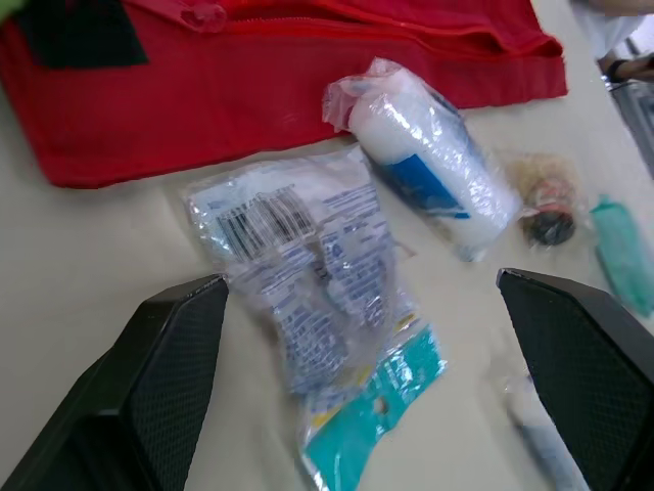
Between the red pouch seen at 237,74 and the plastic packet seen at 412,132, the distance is 2.5in.
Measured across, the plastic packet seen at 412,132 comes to 1.5in.
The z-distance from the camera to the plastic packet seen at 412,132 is 5.7in.
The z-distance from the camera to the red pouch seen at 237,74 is 4.7in.
